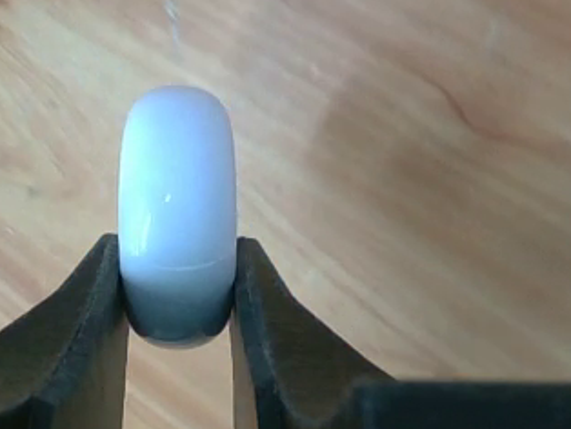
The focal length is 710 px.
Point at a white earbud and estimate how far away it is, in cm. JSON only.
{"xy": [177, 155], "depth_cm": 12.1}
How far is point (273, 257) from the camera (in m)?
0.21
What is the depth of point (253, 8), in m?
0.20
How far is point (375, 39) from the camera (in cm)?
18.6
